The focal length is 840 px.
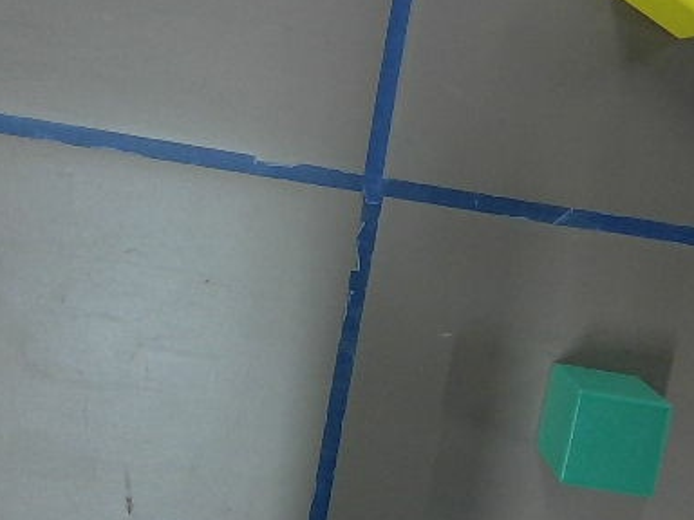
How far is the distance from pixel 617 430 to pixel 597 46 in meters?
0.199

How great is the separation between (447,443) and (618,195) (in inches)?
6.51

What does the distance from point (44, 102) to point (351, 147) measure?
0.159 m

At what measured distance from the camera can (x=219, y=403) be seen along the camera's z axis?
461mm

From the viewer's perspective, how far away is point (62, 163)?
0.438 m

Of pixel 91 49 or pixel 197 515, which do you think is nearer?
pixel 91 49

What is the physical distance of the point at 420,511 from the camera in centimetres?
47.4

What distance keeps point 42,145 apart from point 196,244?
93 mm

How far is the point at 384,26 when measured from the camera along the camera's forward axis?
0.431 meters

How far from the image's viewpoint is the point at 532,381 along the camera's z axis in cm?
46.3

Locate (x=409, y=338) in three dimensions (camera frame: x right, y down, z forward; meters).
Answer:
(0.034, 0.043, 0.458)

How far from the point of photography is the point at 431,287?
453 mm

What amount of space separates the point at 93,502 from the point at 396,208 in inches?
9.14

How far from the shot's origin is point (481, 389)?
0.463 meters

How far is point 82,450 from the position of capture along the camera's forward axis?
1.519ft

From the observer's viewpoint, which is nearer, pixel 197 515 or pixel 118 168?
pixel 118 168

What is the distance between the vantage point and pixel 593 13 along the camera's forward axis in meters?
0.433

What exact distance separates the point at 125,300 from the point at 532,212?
223 millimetres

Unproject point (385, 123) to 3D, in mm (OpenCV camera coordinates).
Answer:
(20, -72, 439)

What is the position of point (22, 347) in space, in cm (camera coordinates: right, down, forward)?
(-17.3, 4.7, 45.3)
